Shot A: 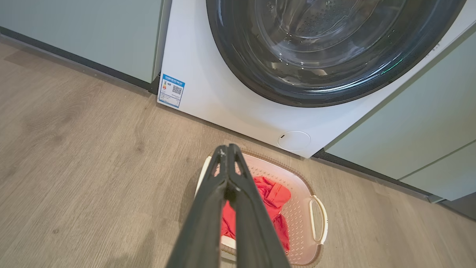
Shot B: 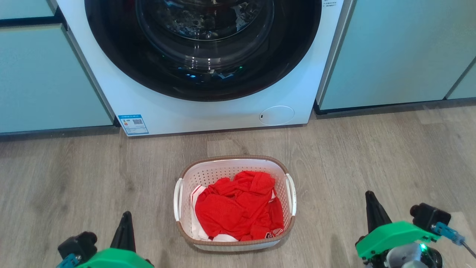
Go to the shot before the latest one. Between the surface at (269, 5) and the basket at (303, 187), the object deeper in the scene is the basket at (303, 187).
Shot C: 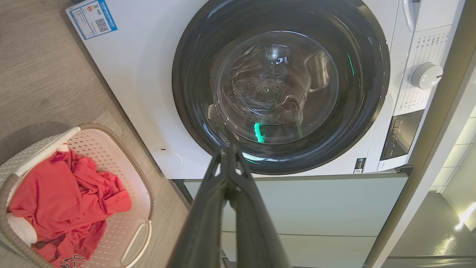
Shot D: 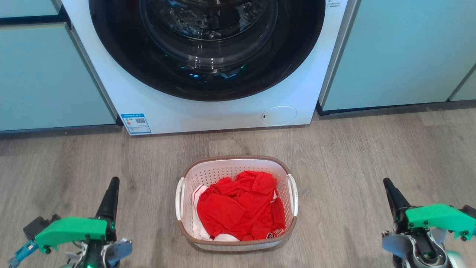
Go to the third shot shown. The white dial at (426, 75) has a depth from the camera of 41.2 cm.
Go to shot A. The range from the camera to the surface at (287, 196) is 52.6 cm.
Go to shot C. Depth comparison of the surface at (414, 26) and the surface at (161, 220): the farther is the surface at (161, 220).
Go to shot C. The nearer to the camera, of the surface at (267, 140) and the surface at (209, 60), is the surface at (209, 60).
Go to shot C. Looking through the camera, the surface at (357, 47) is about 37.9 cm away.
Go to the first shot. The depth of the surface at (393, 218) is 81.7 cm.
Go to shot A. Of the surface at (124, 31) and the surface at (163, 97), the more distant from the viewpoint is the surface at (163, 97).
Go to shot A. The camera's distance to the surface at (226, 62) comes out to 46.8 cm.
